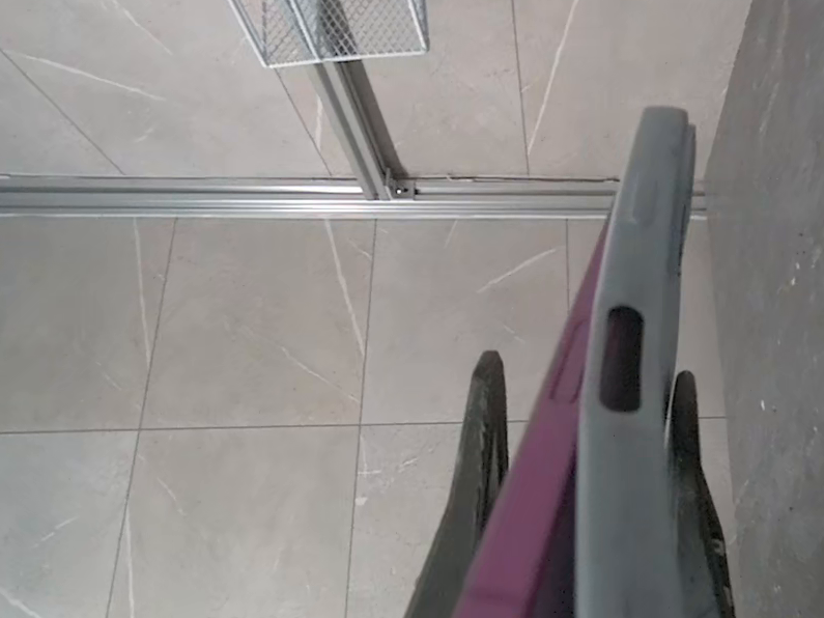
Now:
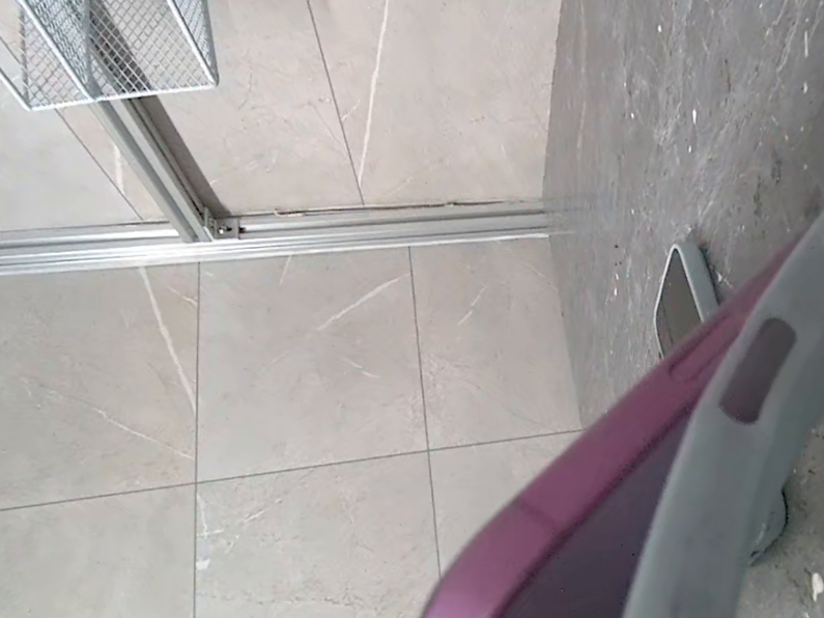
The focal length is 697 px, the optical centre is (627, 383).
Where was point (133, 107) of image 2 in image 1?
[341, 69]
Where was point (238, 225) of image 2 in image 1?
[414, 187]
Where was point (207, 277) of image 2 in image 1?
[382, 233]
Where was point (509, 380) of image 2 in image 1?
hidden
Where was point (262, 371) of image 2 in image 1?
[425, 327]
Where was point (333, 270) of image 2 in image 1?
[495, 236]
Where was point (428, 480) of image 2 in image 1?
hidden
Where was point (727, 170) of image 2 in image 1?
out of view
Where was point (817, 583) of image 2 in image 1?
out of view
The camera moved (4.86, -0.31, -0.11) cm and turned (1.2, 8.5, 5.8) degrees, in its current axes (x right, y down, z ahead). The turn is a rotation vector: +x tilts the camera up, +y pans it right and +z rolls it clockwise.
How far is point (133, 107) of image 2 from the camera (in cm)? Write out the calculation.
In image 1: (341, 69)
Lens distortion: small, but non-square pixels can throw off triangulation
Estimated depth ≈ 66.3 cm
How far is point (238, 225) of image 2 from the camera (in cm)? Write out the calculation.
In image 1: (414, 187)
Lens distortion: small, but non-square pixels can throw off triangulation
Estimated depth ≈ 85.5 cm
